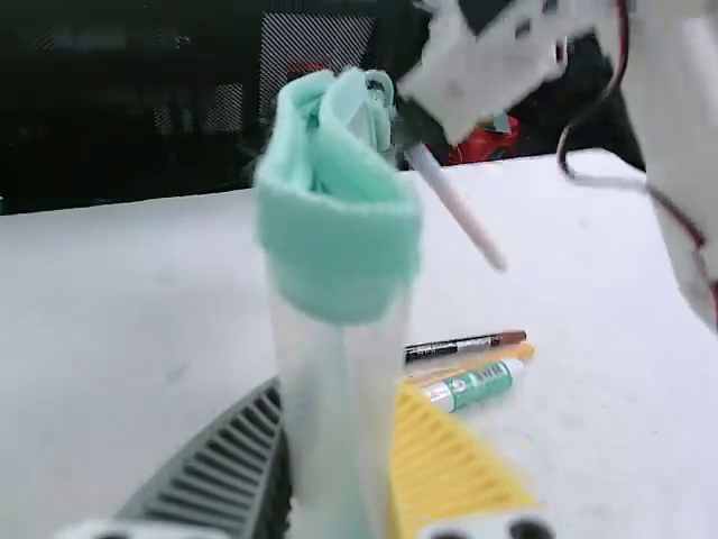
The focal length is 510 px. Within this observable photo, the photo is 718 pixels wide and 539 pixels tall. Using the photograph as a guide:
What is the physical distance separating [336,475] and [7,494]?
256 mm

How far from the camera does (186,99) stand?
57.8 centimetres

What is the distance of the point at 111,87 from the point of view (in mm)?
538

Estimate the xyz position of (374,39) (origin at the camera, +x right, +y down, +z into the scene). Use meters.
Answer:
(0.018, -0.277, 0.622)

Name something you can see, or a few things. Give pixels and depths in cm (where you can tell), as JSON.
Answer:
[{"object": "green-labelled marker", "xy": [471, 385]}, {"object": "brown pencil", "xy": [466, 345], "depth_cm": 35.8}]

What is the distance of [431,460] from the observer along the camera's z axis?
0.099m

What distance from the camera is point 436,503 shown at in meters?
0.089

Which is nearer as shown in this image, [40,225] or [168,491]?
[168,491]

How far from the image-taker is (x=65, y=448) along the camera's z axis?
0.916ft

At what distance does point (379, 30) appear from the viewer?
614 millimetres

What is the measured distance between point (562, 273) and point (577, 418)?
0.514 feet

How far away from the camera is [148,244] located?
432 mm

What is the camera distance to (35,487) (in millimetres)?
260

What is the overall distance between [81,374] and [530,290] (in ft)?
1.094

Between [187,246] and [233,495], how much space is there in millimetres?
373

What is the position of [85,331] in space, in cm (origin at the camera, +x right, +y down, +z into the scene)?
(-18.8, 4.5, 34.9)

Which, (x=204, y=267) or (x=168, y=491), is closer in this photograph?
(x=168, y=491)

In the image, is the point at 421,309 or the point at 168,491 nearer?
the point at 168,491
